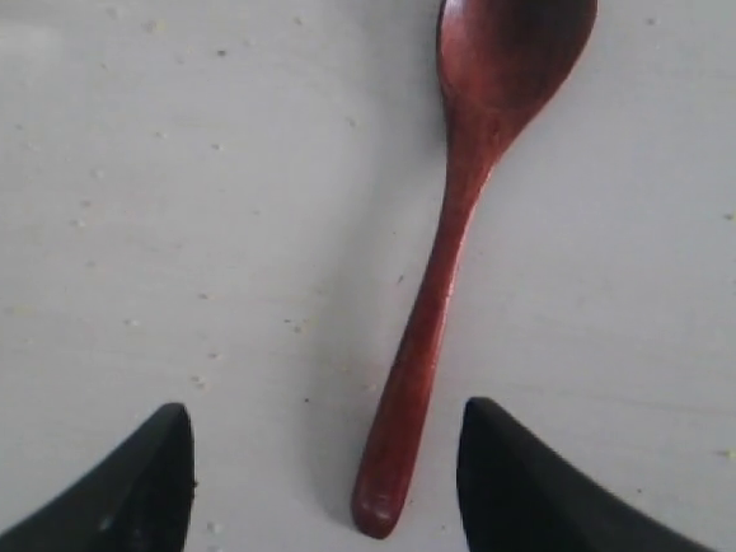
Input: Relative to the hand, does the wooden spoon located at (505, 51) fall on the left or right?
Output: right
Input: How far to go forward till I'm level with the wooden spoon located at (505, 51)? Answer in millimeters. No need to be exact.
Output: 83
